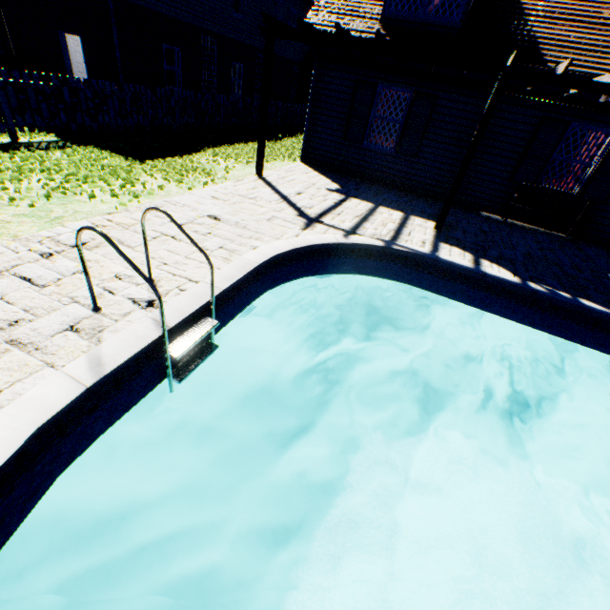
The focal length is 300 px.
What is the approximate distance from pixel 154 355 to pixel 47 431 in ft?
3.23

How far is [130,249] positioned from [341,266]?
3.51m

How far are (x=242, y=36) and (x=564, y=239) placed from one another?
18.6 m

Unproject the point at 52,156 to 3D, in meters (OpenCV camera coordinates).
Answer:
(-5.32, -3.13, 6.44)

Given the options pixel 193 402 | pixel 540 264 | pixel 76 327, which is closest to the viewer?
pixel 76 327

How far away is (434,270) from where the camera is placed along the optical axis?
5727 mm

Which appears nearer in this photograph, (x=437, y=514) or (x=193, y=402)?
(x=193, y=402)

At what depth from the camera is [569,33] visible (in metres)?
7.41

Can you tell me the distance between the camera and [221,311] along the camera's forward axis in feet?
12.8

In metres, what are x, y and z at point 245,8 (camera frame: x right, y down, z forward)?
(-3.15, -15.71, 16.14)

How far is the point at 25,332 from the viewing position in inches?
105

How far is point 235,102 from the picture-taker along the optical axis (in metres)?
13.6

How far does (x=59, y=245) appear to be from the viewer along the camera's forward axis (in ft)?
12.6

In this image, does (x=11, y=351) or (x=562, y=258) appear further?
(x=562, y=258)

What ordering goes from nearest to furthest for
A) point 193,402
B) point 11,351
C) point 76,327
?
1. point 11,351
2. point 76,327
3. point 193,402

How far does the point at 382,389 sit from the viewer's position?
6.18 meters

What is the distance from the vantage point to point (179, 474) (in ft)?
14.0

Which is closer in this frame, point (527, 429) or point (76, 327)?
point (76, 327)

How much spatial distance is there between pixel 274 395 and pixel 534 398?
17.2ft

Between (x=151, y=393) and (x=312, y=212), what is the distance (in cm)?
482

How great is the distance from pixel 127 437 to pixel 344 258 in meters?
4.29

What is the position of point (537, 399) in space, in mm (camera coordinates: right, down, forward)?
(4673, 1909, 6141)

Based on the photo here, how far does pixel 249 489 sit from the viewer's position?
427 centimetres
